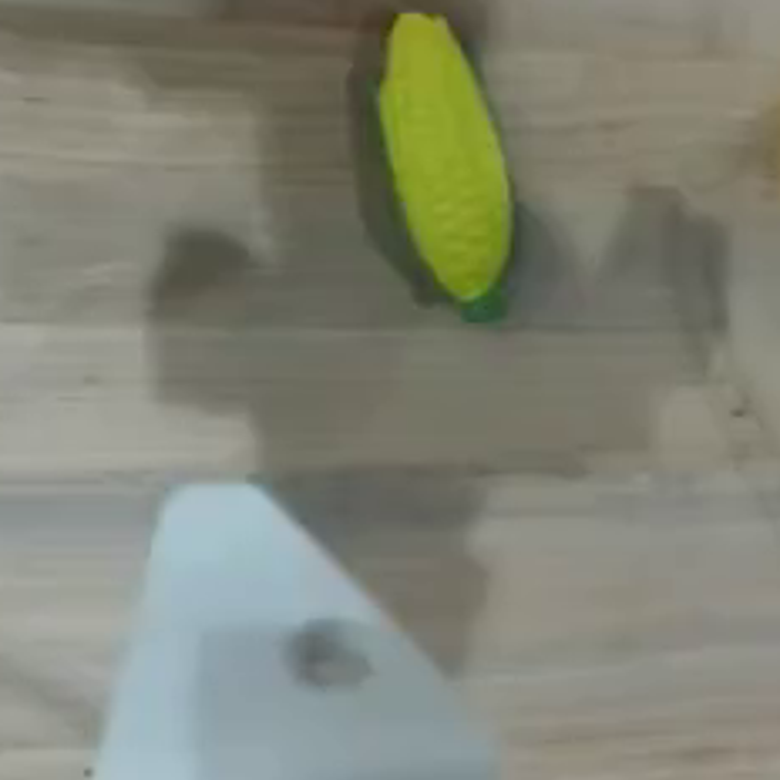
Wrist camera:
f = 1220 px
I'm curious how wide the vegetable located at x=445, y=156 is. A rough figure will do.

3 cm

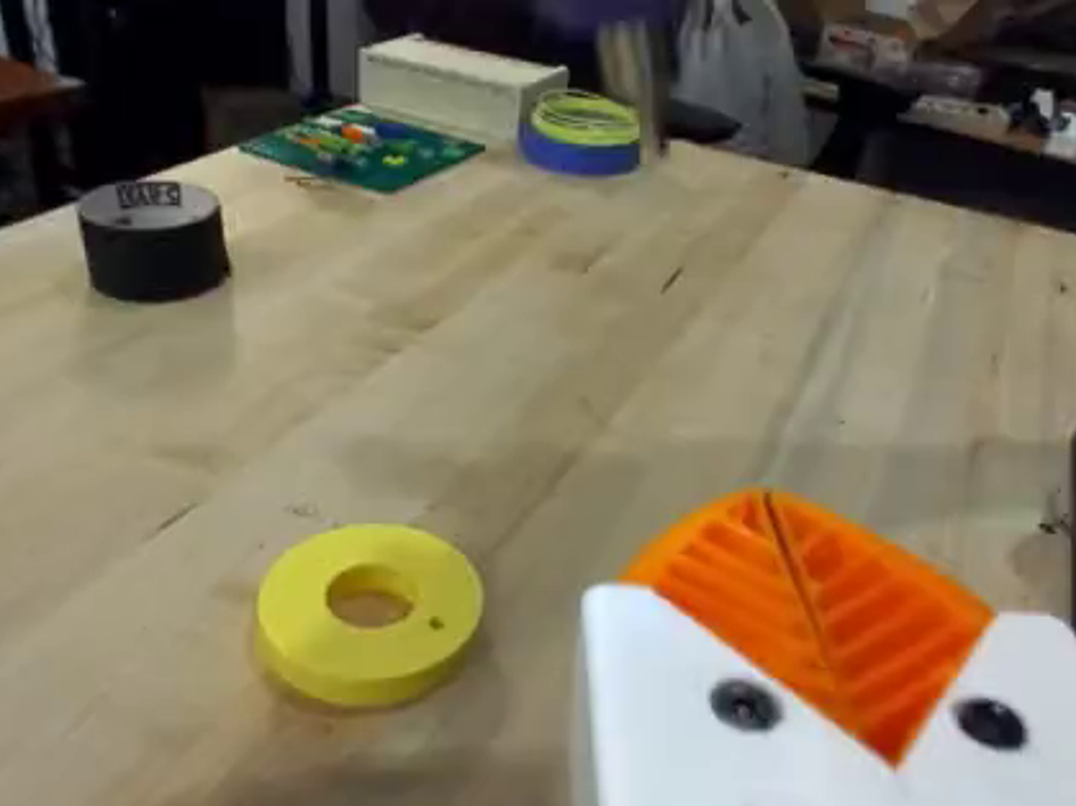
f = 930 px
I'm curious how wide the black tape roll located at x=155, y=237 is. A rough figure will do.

8 cm

